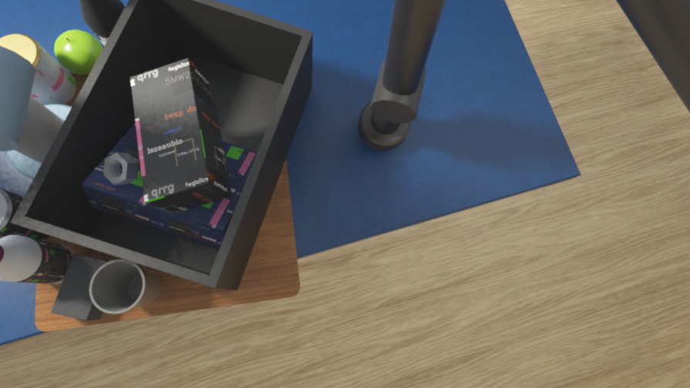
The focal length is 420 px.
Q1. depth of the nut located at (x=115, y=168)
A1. About 1.9 ft.

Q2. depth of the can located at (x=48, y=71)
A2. About 2.2 ft.

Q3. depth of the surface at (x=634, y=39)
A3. About 6.5 ft.

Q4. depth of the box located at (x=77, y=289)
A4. About 2.0 ft.

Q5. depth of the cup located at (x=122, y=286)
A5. About 2.1 ft.

